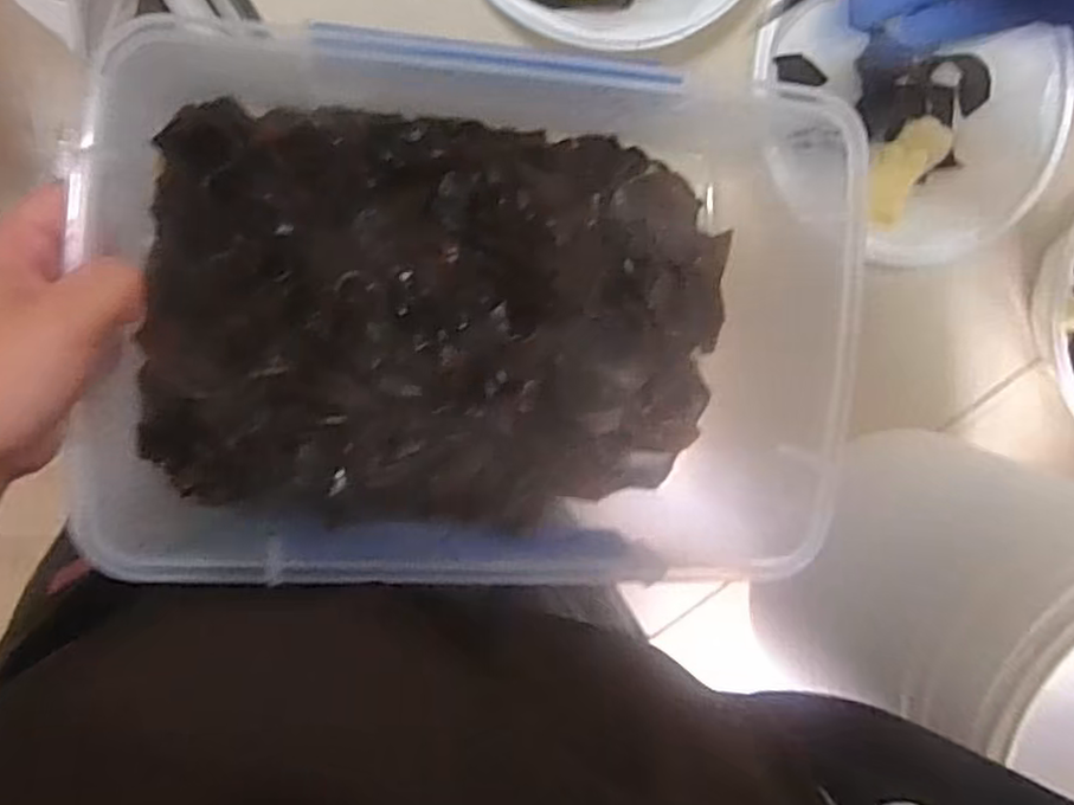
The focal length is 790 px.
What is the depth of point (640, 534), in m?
0.300
